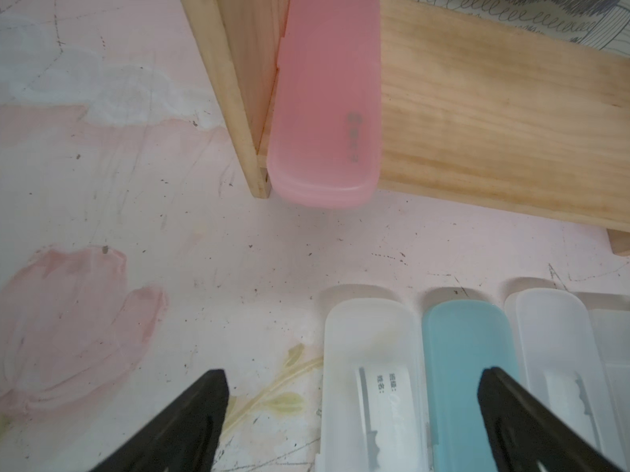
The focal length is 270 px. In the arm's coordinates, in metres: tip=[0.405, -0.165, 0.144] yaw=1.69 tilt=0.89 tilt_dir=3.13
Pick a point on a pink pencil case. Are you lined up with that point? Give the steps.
Pink pencil case: at (327, 104)
Going straight down, the gripper lands at: (327, 370)
Error right in the image ≈ -0.013 m
Error up in the image ≈ 0.160 m
Image right, in the arm's axes = (cos(yaw), sin(yaw)) = (cos(1.69), sin(1.69)) = (-0.119, 0.993)
Image up, in the arm's axes = (-sin(yaw), cos(yaw)) = (-0.993, -0.119)
Move = error right × image right + error up × image up = -0.013 × (-0.119, 0.993) + 0.160 × (-0.993, -0.119) = (-0.157, -0.032) m
New position = tip + move = (0.405, -0.165) + (-0.157, -0.032) = (0.248, -0.197) m
Length of the move = √((-0.157)² + (-0.032)²) = 0.160 m
Lined up (within 0.02 m)? 0.160 ≥ 0.02, so no
